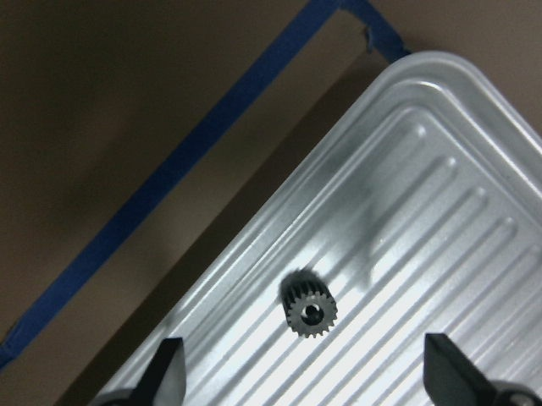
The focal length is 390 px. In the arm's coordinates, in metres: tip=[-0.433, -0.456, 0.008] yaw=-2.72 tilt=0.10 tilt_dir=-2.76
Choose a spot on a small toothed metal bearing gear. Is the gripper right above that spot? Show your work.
Small toothed metal bearing gear: at (309, 304)
Spot straight below the gripper: (297, 331)
Offset right in the image ≈ 0.003 m
Offset up in the image ≈ 0.017 m
Image right, in the arm's axes = (cos(yaw), sin(yaw)) = (cos(-2.72), sin(-2.72)) = (-0.912, -0.409)
Image up, in the arm's axes = (-sin(yaw), cos(yaw)) = (0.409, -0.912)
Move = offset right * image right + offset up * image up = 0.003 * (-0.912, -0.409) + 0.017 * (0.409, -0.912) = (0.004, -0.017) m
Goal = tip + move = (-0.433, -0.456) + (0.004, -0.017) = (-0.429, -0.473) m
Length of the move = sqrt(0.004^2 + (-0.017)^2) = 0.017 m
Lined up (within 0.02 m)? 0.017 < 0.02, so yes
